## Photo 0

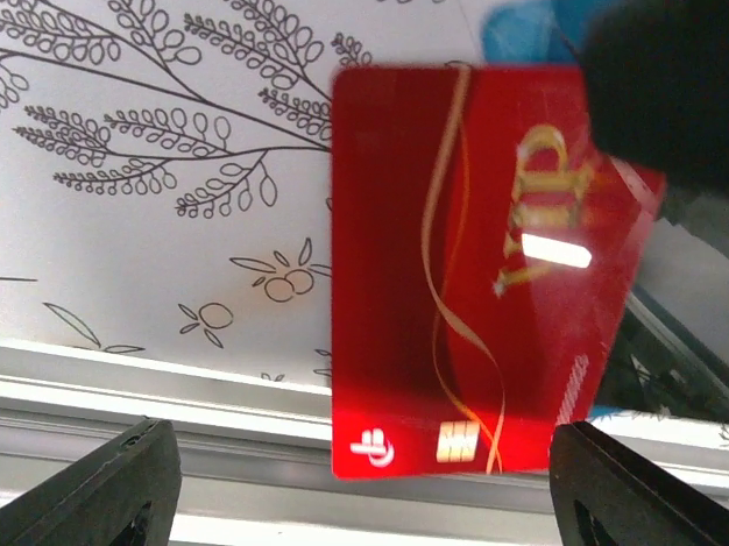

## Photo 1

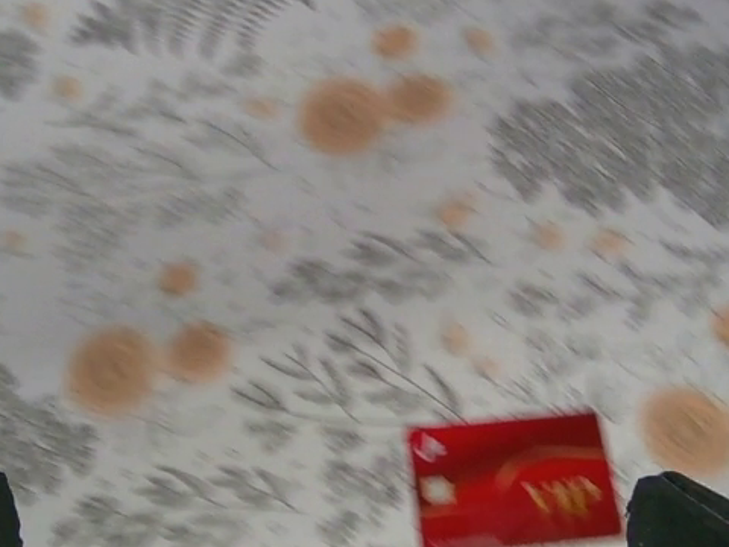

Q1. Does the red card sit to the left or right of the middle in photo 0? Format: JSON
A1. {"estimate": "right"}

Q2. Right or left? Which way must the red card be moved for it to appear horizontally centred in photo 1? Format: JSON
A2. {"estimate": "left"}

